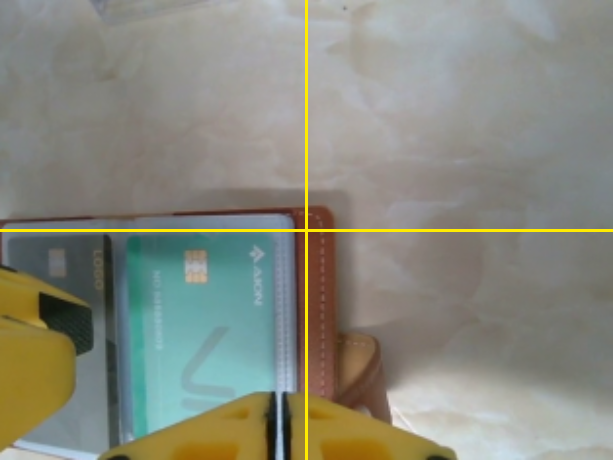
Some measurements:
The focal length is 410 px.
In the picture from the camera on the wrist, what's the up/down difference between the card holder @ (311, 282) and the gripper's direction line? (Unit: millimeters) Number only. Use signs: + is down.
-9
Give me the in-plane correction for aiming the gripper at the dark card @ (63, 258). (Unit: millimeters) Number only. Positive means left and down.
[85, -1]
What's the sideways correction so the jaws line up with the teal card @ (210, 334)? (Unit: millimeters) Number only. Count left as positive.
23
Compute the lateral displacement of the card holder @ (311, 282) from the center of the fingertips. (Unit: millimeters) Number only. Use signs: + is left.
-10
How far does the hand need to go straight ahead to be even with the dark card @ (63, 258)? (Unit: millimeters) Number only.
78
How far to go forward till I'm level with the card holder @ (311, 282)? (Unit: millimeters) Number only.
44
